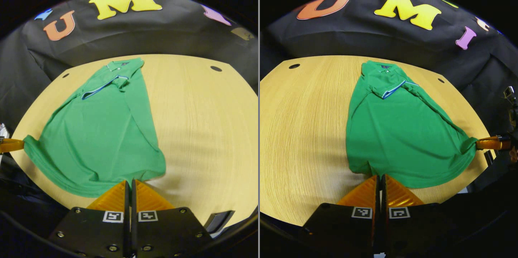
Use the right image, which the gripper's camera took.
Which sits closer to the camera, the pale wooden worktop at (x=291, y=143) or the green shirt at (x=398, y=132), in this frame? pale wooden worktop
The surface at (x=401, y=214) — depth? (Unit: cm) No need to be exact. 6
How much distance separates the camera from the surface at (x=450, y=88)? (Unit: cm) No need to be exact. 60
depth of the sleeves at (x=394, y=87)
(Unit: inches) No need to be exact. 13
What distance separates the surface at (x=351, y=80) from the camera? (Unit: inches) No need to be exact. 12
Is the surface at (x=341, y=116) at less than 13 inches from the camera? Yes.
